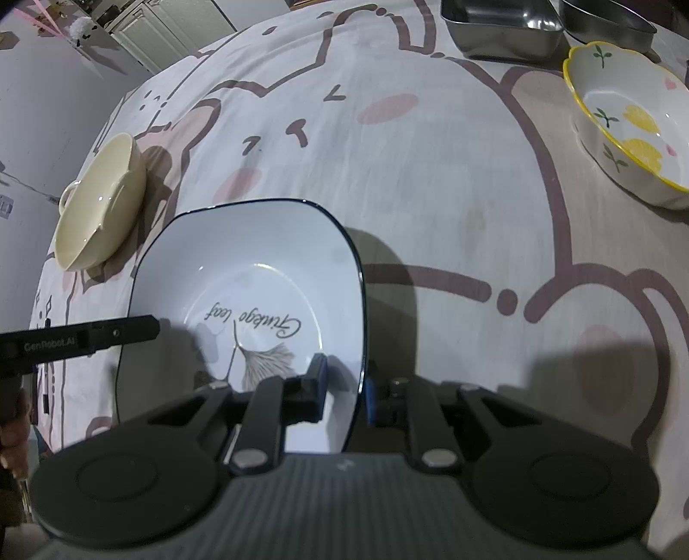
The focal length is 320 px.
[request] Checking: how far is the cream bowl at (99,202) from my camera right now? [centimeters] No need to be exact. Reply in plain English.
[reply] Estimated at 35 centimeters.
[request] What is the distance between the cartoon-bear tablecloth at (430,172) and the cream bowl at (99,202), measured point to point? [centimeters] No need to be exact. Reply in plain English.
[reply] Roughly 44 centimeters.
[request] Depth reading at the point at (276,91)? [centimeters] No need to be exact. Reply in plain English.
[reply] I'd estimate 28 centimeters.
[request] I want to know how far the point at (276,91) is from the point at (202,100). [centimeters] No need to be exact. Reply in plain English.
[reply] Roughly 13 centimeters in a straight line.
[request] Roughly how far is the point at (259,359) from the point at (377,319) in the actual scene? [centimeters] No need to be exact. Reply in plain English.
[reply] About 8 centimeters, straight-line.
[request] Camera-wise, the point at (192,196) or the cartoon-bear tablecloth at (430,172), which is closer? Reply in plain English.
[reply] I'd say the cartoon-bear tablecloth at (430,172).
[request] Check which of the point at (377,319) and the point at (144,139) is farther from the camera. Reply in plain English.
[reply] Looks like the point at (144,139).
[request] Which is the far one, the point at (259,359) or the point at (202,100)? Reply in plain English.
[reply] The point at (202,100), by depth.
